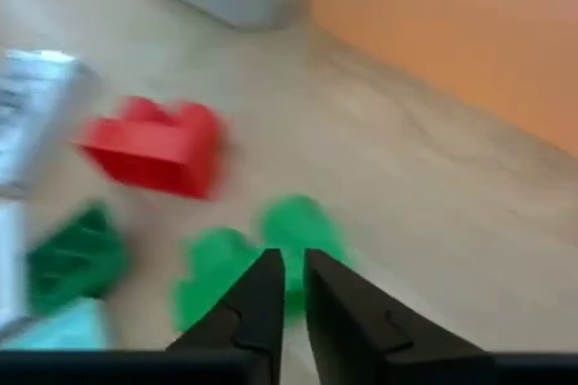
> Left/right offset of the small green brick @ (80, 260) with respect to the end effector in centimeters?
8.5cm to the left
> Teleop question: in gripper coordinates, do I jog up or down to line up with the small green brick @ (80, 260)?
down
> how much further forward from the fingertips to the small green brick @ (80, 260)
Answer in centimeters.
6.3cm
